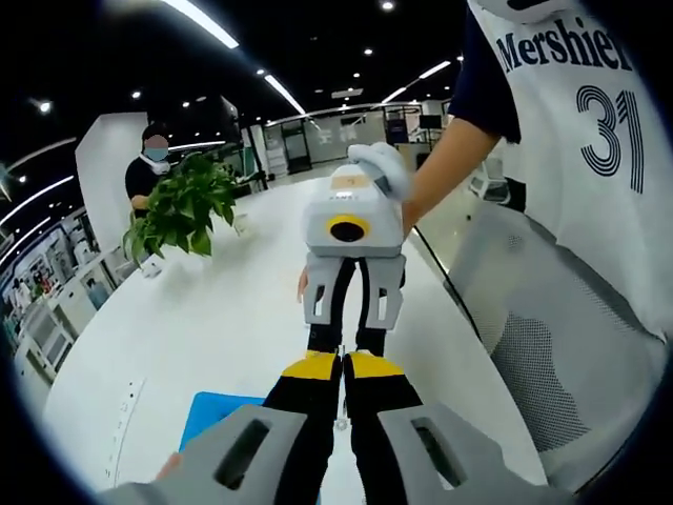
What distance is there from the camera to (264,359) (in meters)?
0.294

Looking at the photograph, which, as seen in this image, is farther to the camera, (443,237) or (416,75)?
(416,75)

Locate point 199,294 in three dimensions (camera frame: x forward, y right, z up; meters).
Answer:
(0.482, -0.360, -0.104)

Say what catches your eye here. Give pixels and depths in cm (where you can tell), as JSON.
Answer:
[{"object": "potted plant", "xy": [184, 204], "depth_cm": 43.5}, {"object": "person", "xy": [156, 159]}]

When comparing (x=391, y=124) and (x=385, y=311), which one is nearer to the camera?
(x=385, y=311)

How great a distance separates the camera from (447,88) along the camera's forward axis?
4141 millimetres

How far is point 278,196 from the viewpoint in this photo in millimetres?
1344

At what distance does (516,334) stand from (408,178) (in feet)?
0.916

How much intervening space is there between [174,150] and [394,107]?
5.761m

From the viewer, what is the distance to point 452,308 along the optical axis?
0.318 metres

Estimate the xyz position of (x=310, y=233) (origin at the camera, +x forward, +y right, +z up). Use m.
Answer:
(0.162, -0.021, 0.015)

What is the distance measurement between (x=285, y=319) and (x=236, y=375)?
13.4cm

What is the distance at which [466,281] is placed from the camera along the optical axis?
0.338 metres

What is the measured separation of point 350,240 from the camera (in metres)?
0.161

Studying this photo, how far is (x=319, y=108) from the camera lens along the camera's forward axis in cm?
507.8

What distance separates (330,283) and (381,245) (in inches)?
2.11

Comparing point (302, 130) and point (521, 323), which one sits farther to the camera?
point (302, 130)

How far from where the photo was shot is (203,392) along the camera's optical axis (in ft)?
0.618
